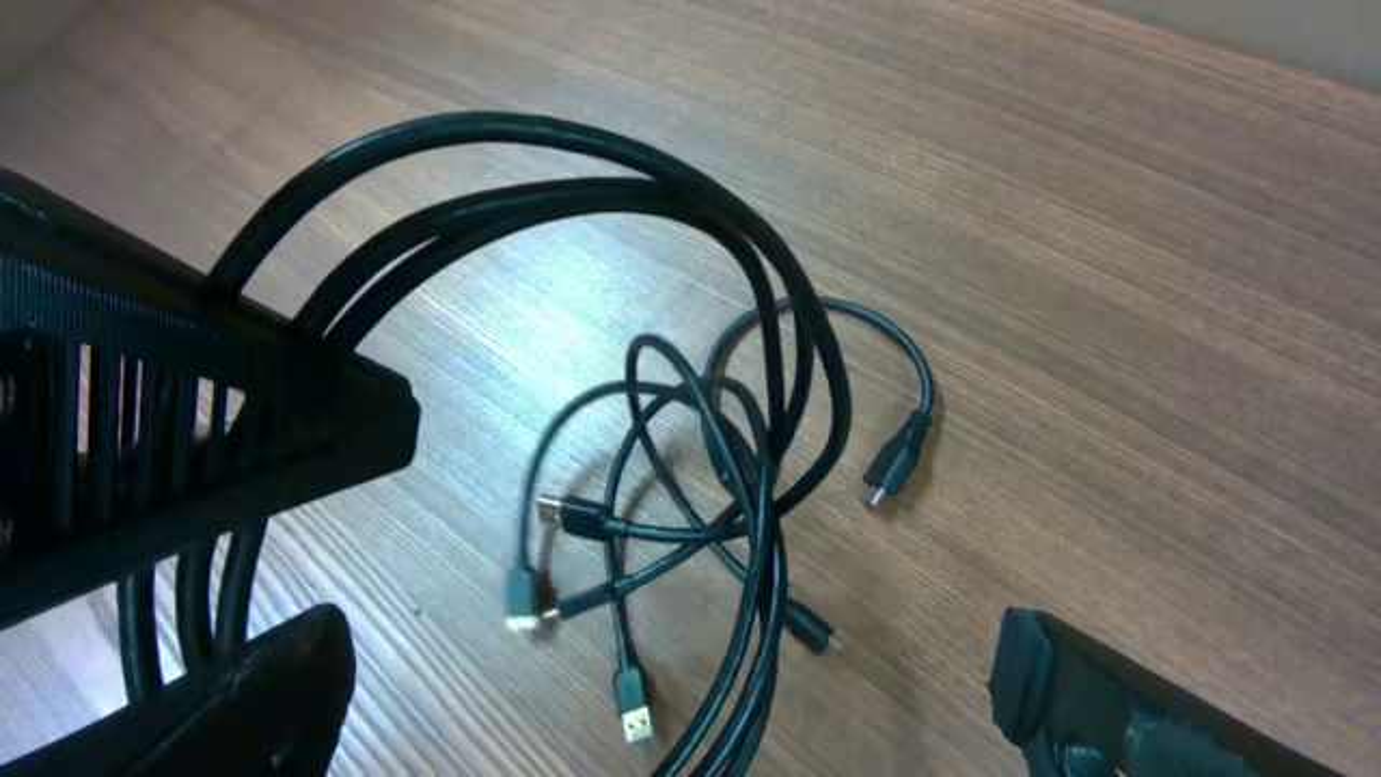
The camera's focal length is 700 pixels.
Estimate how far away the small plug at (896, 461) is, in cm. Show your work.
Physical span ~ 5.0 cm
Opposite edges: (867, 501), (929, 418)
Apparent span = sqrt((929 - 867)**2 + (501 - 418)**2) = 104 px
Distance = focal length * physical span / apparent span = 700 * 5.0 / 104 = 33.7 cm
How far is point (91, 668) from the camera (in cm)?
36.9
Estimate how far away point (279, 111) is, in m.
0.511
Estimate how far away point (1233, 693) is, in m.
0.276
